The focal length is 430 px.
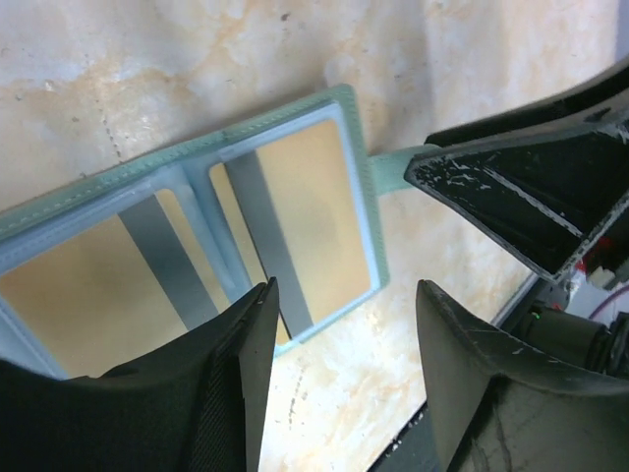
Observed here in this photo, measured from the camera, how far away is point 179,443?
64 millimetres

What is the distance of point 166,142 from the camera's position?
149mm

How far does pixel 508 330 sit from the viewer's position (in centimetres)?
35.6

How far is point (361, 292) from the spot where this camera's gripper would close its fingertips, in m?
0.06

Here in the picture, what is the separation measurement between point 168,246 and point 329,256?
7.0 cm

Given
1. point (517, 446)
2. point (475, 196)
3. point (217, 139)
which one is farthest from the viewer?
point (475, 196)

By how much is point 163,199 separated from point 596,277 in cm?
16.5

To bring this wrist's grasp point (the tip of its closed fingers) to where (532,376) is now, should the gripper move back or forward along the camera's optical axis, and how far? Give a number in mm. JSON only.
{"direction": "back", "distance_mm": 84}

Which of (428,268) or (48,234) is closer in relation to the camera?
(48,234)

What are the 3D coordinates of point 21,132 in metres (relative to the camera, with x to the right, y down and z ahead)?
(-0.081, -0.029, 0.123)

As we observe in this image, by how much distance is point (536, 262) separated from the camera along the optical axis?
0.17 meters

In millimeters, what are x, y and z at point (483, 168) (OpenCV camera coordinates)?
(71, -28, 174)

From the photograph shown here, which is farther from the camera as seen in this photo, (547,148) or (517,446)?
(547,148)

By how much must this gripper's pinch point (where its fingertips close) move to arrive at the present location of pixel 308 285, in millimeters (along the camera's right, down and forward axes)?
(-14, 2, 38)

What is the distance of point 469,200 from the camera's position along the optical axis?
0.18 meters

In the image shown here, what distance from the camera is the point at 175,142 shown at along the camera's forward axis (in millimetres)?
150

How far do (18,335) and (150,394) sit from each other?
8.9 centimetres

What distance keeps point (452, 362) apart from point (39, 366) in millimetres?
114

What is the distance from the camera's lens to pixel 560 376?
0.211 feet

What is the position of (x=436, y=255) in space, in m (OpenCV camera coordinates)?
(0.081, 0.013, 0.275)

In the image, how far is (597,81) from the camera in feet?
0.56

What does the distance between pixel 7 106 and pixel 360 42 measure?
0.14m

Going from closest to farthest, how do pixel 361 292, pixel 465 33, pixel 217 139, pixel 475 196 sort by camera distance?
pixel 217 139 → pixel 475 196 → pixel 361 292 → pixel 465 33

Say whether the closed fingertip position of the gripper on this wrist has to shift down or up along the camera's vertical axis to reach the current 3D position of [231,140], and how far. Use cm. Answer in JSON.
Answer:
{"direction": "up", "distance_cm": 5.3}

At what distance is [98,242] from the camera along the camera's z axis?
130mm

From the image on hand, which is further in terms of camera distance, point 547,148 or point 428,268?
point 428,268

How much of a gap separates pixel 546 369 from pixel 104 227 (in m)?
0.12
